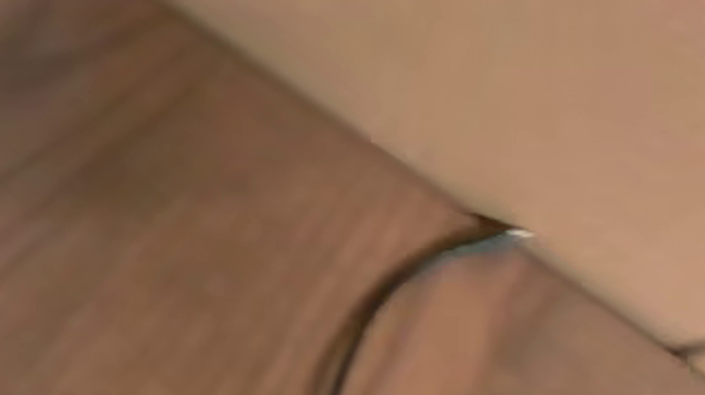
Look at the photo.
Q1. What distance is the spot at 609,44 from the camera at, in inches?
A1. 7.9 in.

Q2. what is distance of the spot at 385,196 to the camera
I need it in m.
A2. 0.323 m.

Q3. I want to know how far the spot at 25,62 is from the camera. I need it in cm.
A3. 32.9 cm.

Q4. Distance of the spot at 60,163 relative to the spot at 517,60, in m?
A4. 0.199 m.

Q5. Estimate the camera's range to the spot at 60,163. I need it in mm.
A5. 312 mm.

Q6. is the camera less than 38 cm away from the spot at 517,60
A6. Yes.

